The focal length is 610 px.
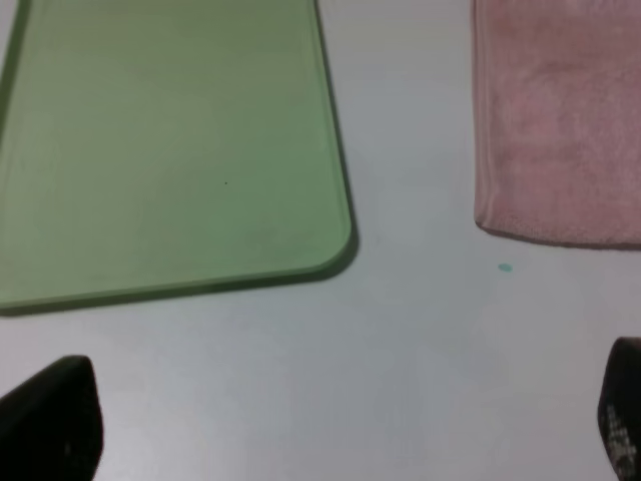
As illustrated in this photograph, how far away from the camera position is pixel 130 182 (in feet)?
1.493

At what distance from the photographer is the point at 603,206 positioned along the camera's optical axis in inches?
16.59

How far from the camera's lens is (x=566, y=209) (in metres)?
0.422

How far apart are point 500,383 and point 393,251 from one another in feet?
0.355

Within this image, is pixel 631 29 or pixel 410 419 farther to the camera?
pixel 631 29

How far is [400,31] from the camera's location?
20.95 inches

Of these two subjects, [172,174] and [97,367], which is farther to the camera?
[172,174]

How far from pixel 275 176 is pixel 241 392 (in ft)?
0.532

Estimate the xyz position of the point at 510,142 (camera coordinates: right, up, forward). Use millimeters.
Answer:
(142, 70, 457)

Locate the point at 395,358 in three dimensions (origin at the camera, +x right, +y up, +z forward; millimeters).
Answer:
(46, -74, 371)

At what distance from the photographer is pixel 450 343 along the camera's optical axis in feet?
1.227

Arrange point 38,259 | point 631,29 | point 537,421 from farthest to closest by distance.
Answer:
point 631,29, point 38,259, point 537,421

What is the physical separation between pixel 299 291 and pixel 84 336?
0.140 m

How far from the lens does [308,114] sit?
1.581 feet

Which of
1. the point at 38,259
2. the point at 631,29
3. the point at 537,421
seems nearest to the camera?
the point at 537,421

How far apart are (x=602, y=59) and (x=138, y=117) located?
37.5 cm

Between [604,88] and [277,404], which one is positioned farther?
[604,88]

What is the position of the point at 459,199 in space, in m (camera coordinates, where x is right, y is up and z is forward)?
(0.099, 0.026, 0.432)

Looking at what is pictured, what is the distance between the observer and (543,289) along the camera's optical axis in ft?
1.281

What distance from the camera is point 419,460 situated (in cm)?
33.8

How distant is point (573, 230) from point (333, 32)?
0.267m

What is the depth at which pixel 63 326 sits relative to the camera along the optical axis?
1.303 feet

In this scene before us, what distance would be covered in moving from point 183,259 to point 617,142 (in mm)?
323
